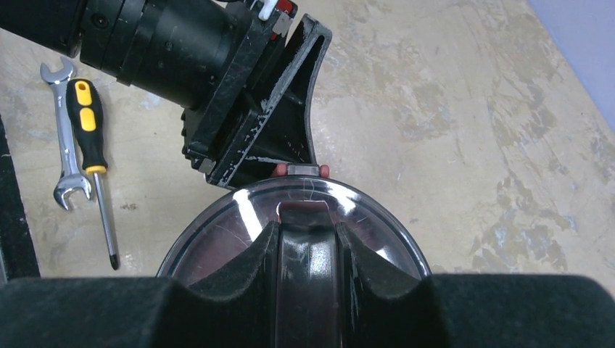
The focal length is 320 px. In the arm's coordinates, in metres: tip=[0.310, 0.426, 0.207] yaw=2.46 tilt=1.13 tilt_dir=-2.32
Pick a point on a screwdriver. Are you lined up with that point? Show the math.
Screwdriver: at (84, 104)
Going straight down, the gripper lands at: (309, 233)
Offset right in the picture ≈ -0.208 m
Offset up in the picture ≈ 0.147 m
Picture right, in the arm's axes = (cos(yaw), sin(yaw)) = (cos(2.46), sin(2.46)) = (-0.777, 0.630)
Picture up, in the arm's axes = (-sin(yaw), cos(yaw)) = (-0.630, -0.777)
Move = offset right × picture right + offset up × picture up = -0.208 × (-0.777, 0.630) + 0.147 × (-0.630, -0.777) = (0.069, -0.245) m
New position = tip + move = (0.310, 0.426) + (0.069, -0.245) = (0.379, 0.181) m
Length of the move = √(0.069² + (-0.245)²) = 0.255 m
Lined up (within 0.02 m)? 0.255 ≥ 0.02, so no
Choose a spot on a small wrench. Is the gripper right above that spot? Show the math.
Small wrench: at (73, 181)
Going straight down, the gripper lands at: (309, 233)
Offset right in the picture ≈ -0.215 m
Offset up in the picture ≈ 0.073 m
Picture right, in the arm's axes = (cos(yaw), sin(yaw)) = (cos(2.46), sin(2.46)) = (-0.777, 0.630)
Picture up, in the arm's axes = (-sin(yaw), cos(yaw)) = (-0.630, -0.777)
Move = offset right × picture right + offset up × picture up = -0.215 × (-0.777, 0.630) + 0.073 × (-0.630, -0.777) = (0.121, -0.192) m
New position = tip + move = (0.310, 0.426) + (0.121, -0.192) = (0.431, 0.234) m
Length of the move = √(0.121² + (-0.192)²) = 0.227 m
Lined up (within 0.02 m)? 0.227 ≥ 0.02, so no
